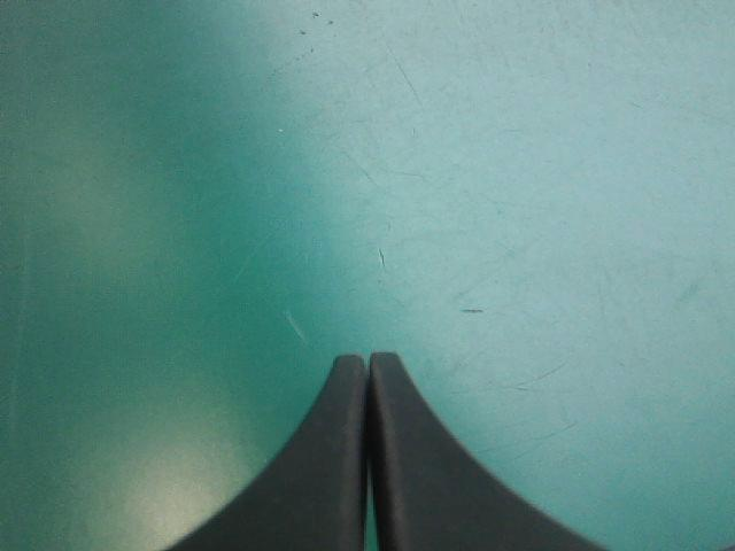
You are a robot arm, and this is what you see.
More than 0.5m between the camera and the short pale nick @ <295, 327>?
nope

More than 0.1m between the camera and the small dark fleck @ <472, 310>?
yep

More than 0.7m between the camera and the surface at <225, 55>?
nope

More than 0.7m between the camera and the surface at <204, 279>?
nope

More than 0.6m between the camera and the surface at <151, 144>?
nope

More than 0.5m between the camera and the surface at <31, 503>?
nope

